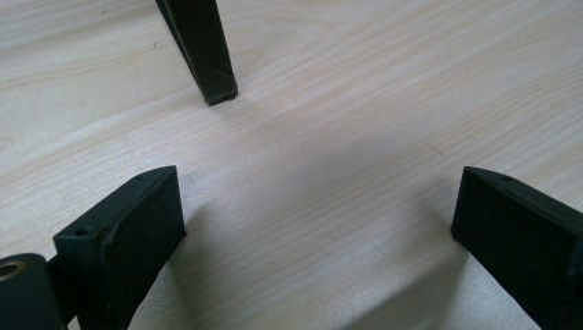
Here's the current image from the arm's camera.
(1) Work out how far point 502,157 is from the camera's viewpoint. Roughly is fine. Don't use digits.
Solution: fourteen centimetres
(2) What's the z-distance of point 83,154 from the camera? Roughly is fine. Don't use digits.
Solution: fourteen centimetres
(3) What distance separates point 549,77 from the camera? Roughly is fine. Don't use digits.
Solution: sixteen centimetres
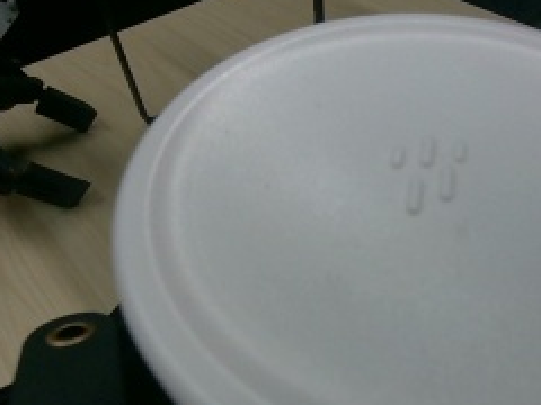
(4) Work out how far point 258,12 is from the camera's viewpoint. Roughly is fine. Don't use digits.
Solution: fifty-six centimetres
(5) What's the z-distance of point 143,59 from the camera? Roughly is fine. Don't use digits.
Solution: fifty centimetres
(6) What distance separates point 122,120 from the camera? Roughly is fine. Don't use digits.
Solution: forty-three centimetres
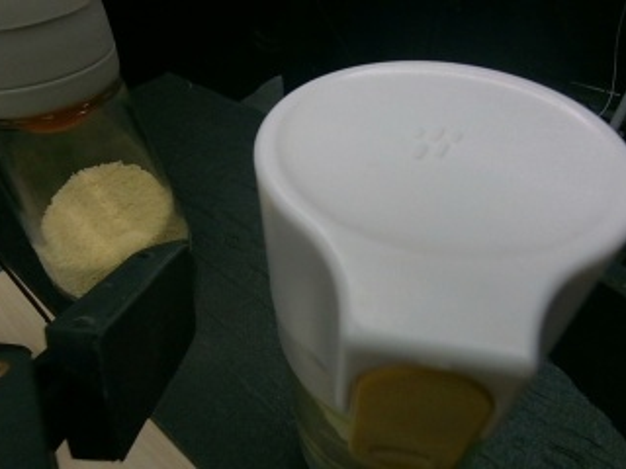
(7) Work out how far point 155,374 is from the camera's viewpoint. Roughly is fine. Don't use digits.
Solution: eight centimetres
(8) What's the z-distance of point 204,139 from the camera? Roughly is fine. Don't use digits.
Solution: thirty centimetres
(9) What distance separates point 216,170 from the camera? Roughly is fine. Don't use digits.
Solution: twenty-eight centimetres
